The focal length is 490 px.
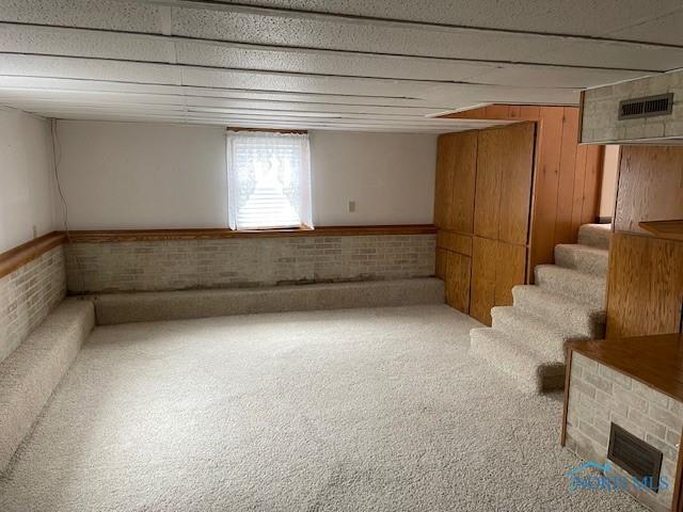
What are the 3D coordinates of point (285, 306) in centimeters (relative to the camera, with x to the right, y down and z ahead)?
(-63, 57, 548)

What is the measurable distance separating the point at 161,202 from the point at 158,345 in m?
1.68

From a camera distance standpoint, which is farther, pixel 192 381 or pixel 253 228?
pixel 253 228

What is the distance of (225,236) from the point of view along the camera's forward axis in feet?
17.7

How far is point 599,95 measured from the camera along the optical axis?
2.67 metres

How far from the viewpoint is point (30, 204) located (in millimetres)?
4219

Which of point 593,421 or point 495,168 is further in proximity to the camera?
point 495,168

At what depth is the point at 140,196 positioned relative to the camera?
5.20 meters

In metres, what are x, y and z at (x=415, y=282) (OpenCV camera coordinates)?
(0.90, 0.32, 5.89)

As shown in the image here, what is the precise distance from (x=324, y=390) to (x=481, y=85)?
224 centimetres

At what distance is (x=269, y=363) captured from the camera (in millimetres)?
4000

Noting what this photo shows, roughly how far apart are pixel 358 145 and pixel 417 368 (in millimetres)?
2934

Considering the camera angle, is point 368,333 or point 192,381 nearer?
point 192,381

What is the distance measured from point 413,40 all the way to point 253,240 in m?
4.01

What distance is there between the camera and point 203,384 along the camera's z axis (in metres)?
3.58

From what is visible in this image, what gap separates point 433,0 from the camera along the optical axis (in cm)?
139

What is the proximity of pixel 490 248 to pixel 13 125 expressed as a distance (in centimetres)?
434

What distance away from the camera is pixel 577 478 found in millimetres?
2479

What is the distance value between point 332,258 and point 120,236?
7.63 feet

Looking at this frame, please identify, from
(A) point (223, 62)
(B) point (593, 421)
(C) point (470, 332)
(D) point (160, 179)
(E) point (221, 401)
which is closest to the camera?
(A) point (223, 62)

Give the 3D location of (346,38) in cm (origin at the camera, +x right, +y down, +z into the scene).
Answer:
(2, -78, 176)

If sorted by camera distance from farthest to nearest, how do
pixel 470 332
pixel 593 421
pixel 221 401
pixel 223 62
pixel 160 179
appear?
pixel 160 179, pixel 470 332, pixel 221 401, pixel 593 421, pixel 223 62

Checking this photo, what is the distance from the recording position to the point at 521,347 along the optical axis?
3746 millimetres
